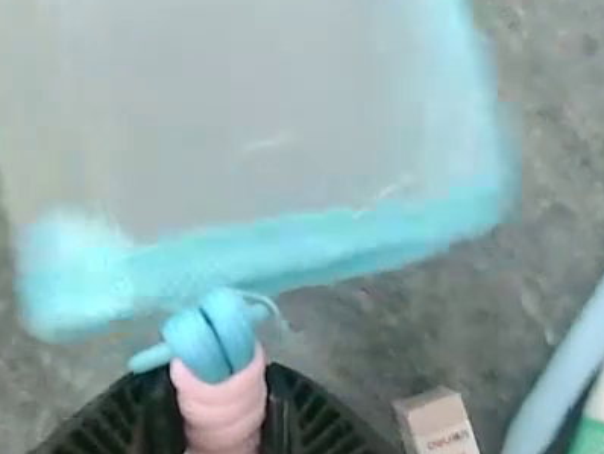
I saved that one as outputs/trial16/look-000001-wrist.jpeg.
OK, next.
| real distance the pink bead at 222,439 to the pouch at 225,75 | 11.9 centimetres |
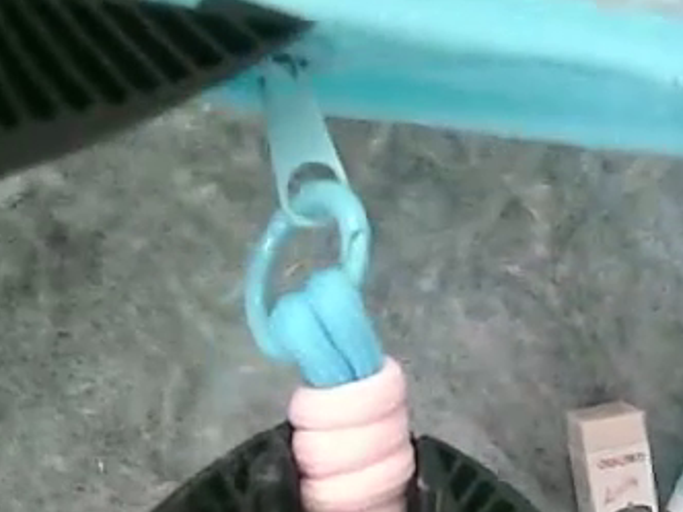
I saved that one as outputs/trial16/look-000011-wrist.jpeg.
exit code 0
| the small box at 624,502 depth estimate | 21.6 centimetres |
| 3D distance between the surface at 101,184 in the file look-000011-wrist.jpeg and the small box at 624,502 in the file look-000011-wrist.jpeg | 14.7 centimetres |
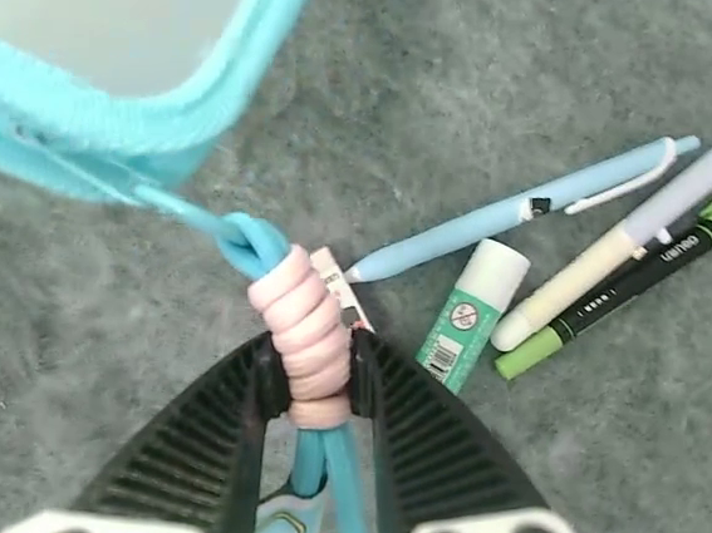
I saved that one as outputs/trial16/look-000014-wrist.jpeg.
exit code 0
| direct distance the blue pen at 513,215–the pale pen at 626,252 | 4.9 centimetres |
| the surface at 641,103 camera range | 23.9 centimetres |
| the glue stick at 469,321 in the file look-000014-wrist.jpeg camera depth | 20.8 centimetres |
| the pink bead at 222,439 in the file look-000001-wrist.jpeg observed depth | 12.2 centimetres |
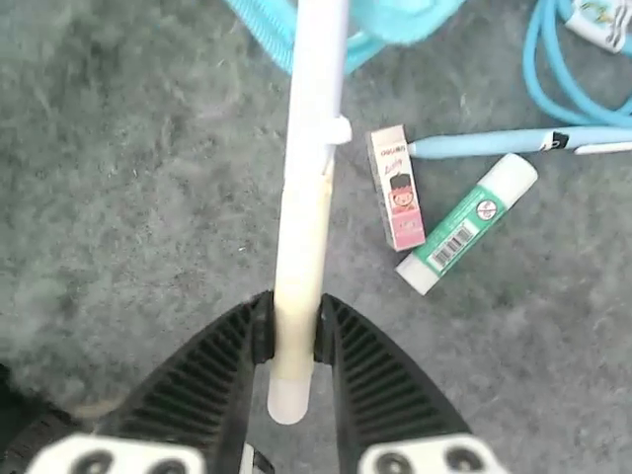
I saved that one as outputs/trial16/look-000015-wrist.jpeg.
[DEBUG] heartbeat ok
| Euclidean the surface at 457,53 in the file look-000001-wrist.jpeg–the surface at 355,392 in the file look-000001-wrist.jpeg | 11.0 centimetres |
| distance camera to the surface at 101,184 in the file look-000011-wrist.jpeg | 22.9 centimetres |
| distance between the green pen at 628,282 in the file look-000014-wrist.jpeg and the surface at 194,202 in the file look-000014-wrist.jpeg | 17.5 centimetres |
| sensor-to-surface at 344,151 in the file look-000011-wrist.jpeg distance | 23.6 centimetres |
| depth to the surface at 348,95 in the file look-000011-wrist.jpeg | 16.5 centimetres |
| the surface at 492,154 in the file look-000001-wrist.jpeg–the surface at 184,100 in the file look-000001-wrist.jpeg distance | 9.7 centimetres |
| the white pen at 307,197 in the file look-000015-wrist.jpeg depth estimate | 11.3 centimetres |
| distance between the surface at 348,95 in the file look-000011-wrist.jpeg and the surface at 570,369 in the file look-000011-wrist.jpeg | 10.6 centimetres |
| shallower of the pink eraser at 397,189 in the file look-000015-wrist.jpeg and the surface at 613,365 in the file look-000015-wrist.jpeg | The pink eraser at 397,189 in the file look-000015-wrist.jpeg |
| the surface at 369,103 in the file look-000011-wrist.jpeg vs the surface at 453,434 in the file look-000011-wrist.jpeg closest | The surface at 369,103 in the file look-000011-wrist.jpeg |
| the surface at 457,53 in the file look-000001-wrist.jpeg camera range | 22.2 centimetres |
